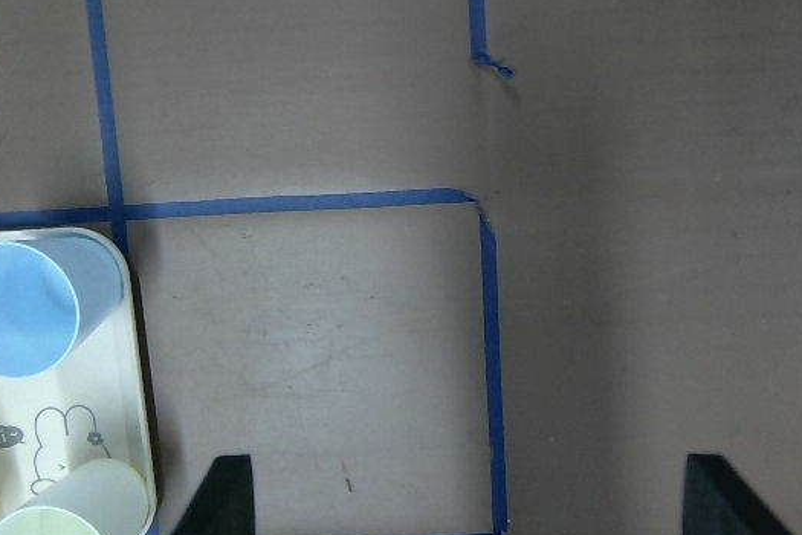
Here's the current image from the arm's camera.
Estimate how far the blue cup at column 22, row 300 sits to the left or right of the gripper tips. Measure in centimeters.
Around 26.3 centimeters to the left.
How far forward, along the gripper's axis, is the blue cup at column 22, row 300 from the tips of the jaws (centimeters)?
That'd be 27.8 centimeters.
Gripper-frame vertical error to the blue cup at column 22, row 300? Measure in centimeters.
It's 2.7 centimeters down.
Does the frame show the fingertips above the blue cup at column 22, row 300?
No.
